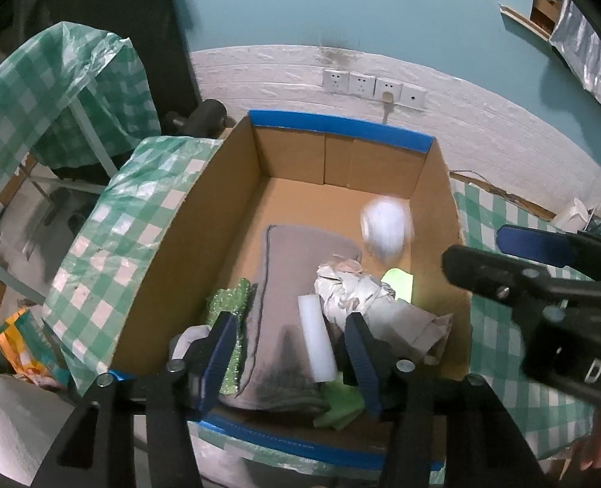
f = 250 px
pixel (479, 379) observed depth	62 mm
closest to lens, pixel (390, 112) or pixel (305, 275)	pixel (305, 275)
pixel (86, 248) observed depth	293 mm
farther from lens, pixel (98, 188) or pixel (352, 150)	pixel (98, 188)
camera depth of pixel (197, 268)	230 mm
true distance pixel (305, 275) to pixel (86, 248)	349 mm
pixel (390, 112) to pixel (197, 268) dist	804 mm
